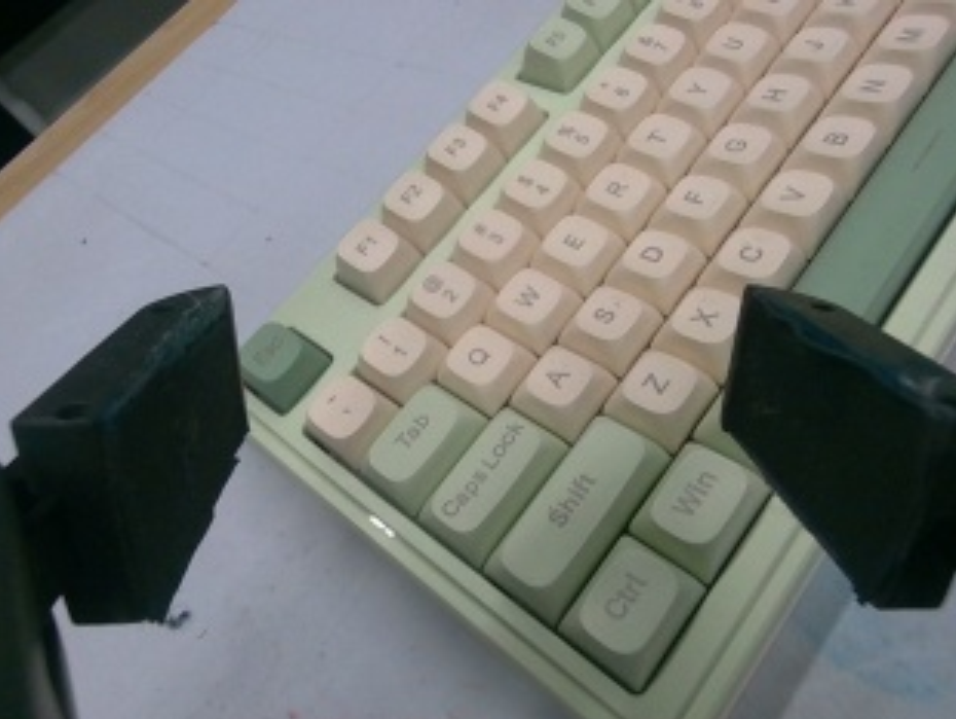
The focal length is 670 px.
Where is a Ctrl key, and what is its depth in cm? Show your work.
Position in the image: (639, 600)
Endpoints: (598, 661), (665, 560)
Apparent span = sqrt((665 - 598)^2 + (661 - 560)^2) = 121 px
Real span: about 2.1 cm
Distance from the camera = focal length * real span / apparent span = 670 * 2.1 / 121 = 11.6 cm
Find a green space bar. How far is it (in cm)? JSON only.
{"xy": [855, 276], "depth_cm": 13.7}
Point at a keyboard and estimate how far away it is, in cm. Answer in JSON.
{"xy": [707, 146], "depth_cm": 16.8}
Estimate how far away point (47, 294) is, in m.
0.285
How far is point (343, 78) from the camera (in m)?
0.296
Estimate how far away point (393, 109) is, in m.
0.271
